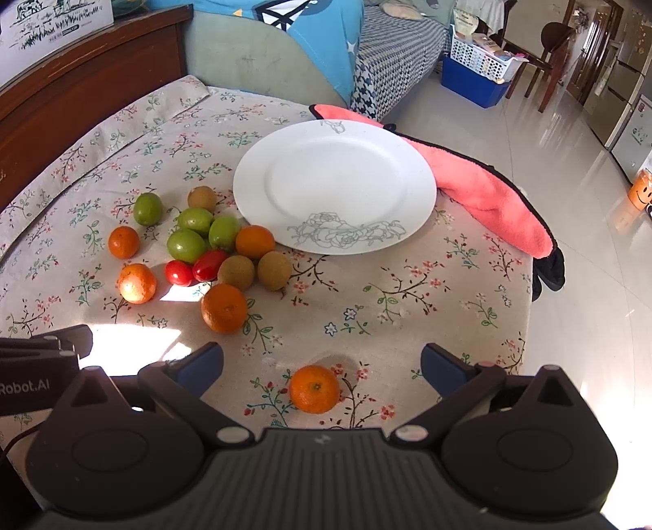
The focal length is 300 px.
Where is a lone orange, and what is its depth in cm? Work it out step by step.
Location: (315, 388)
Edges: (289, 383), (340, 395)
Apparent span = sqrt((340 - 289)^2 + (395 - 383)^2) = 52 px
True span: about 3.3 cm
Depth = focal length * true span / apparent span = 300 * 3.3 / 52 = 19.0 cm
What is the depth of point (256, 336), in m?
0.214
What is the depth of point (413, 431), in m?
0.057
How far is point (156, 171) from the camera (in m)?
0.310
